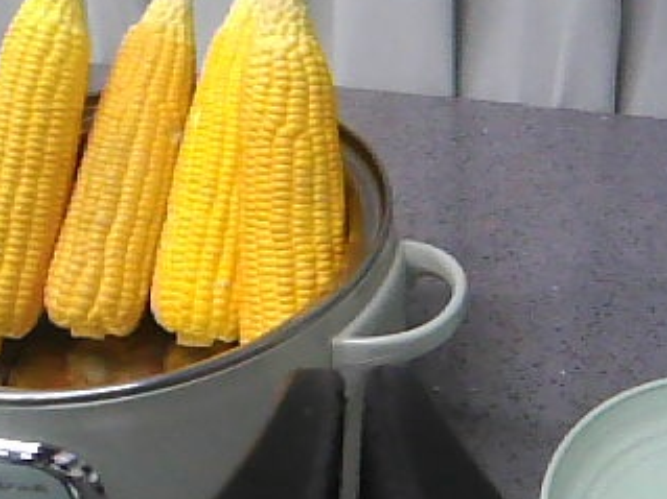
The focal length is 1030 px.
Question: Can you estimate how far the surface at (530,40) is from the surface at (285,149)? Use millimeters. Reply in plain English.
Answer: Between the surface at (285,149) and the surface at (530,40), the distance is 410 millimetres.

Question: Say the depth of the surface at (285,149). Use millimeters. Reply in plain English.
Answer: By my estimate, the surface at (285,149) is 423 millimetres from the camera.

Question: Estimate the camera's range to the surface at (99,236). Use millimeters. Reply in plain English.
Answer: Measured from the camera, the surface at (99,236) is 465 millimetres away.

Question: Are the camera and the surface at (626,224) more than 400 millimetres apart? Return a boolean.
Answer: True

